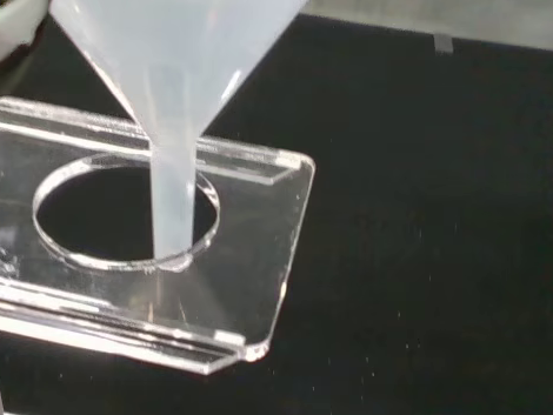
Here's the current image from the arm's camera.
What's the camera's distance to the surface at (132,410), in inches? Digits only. 13.8
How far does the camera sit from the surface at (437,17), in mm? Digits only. 833
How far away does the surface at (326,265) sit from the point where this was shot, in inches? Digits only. 17.8
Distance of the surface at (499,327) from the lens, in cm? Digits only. 42.7
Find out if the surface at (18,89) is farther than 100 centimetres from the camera No.
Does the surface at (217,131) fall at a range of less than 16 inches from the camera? No.
